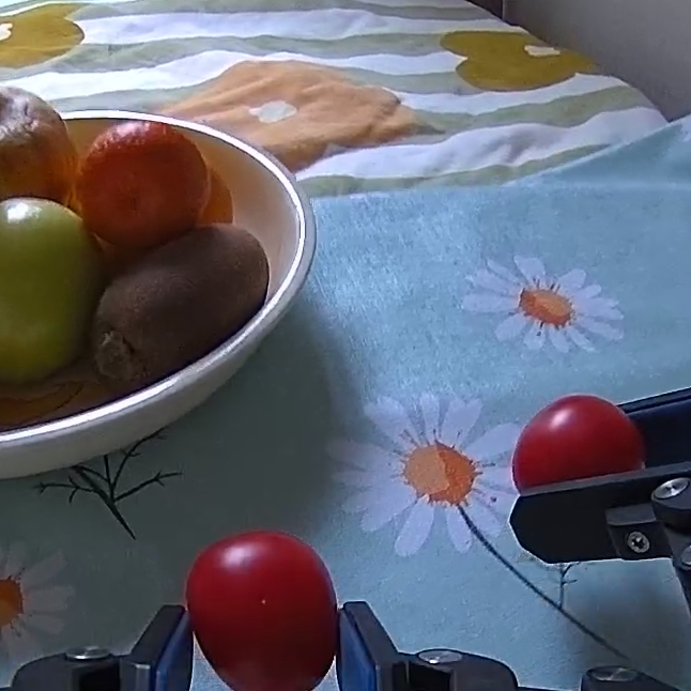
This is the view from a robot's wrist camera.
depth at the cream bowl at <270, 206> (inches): 11
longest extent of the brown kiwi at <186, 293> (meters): 0.06
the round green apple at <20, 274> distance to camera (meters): 0.21
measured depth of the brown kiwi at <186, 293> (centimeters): 21
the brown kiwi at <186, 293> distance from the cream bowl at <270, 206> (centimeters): 8
